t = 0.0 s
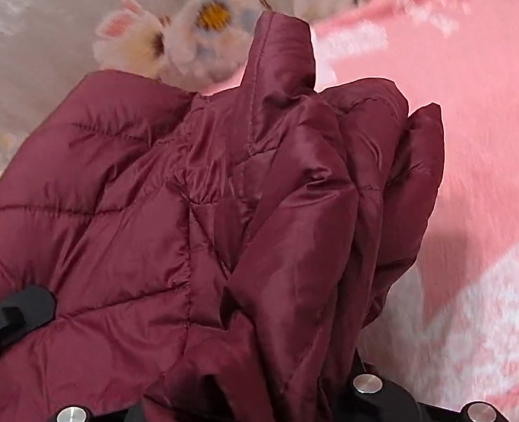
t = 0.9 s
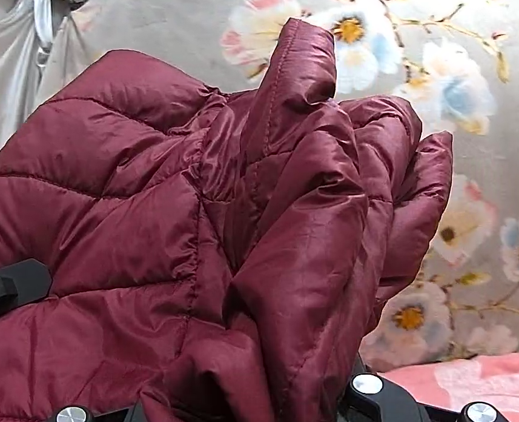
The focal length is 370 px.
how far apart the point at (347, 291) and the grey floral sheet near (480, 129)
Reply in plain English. The Euclidean distance from the point at (347, 291) to the grey floral sheet near (480, 129) measures 736 millimeters.
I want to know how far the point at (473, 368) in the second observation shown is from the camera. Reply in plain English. The camera sees the point at (473, 368) in the second observation shown at a depth of 666 millimeters.
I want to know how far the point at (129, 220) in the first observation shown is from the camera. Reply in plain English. The point at (129, 220) in the first observation shown lies at roughly 153 millimeters from the camera.
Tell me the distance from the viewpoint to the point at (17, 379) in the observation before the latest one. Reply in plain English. Judging by eye, the point at (17, 379) in the observation before the latest one is 116 millimeters from the camera.
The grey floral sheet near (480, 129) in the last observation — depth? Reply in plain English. The estimated depth of the grey floral sheet near (480, 129) in the last observation from the camera is 659 millimeters.
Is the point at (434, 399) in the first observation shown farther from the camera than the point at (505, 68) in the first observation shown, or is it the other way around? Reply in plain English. Of the point at (434, 399) in the first observation shown and the point at (505, 68) in the first observation shown, the one farther from the camera is the point at (505, 68) in the first observation shown.
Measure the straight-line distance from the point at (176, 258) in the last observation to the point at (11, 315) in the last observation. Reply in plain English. In the real scene, the point at (176, 258) in the last observation and the point at (11, 315) in the last observation are separated by 78 millimeters, point to point.
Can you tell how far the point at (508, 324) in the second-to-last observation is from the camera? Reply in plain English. The point at (508, 324) in the second-to-last observation sits 169 millimeters from the camera.
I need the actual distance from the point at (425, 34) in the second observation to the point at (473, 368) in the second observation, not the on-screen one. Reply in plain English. The point at (473, 368) in the second observation lies at a distance from the point at (425, 34) in the second observation of about 719 millimeters.
